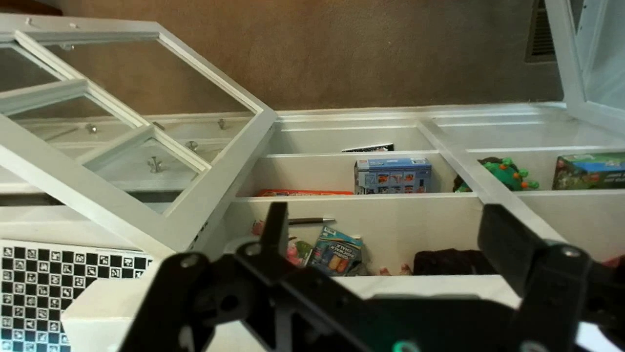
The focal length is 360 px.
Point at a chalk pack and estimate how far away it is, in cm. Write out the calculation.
Location: (336, 252)
Opposite edges: (315, 246), (360, 262)
Apparent span = √((360 − 315)² + (262 − 246)²) = 48 px
Real span ≈ 10.0 cm
Depth = focal length × real span ÷ apparent span = 360 × 10.0 ÷ 48 = 75.0 cm
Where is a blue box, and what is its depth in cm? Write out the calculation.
Location: (393, 176)
Opposite edges: (354, 176), (432, 174)
Apparent span = √((432 − 354)² + (176 − 174)²) = 78 px
Real span ≈ 20.2 cm
Depth = focal length × real span ÷ apparent span = 360 × 20.2 ÷ 78 = 93.2 cm
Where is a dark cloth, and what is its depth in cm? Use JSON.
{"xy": [452, 262], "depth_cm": 71.4}
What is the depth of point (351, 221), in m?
0.747
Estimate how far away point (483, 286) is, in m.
0.387
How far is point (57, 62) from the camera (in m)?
0.642
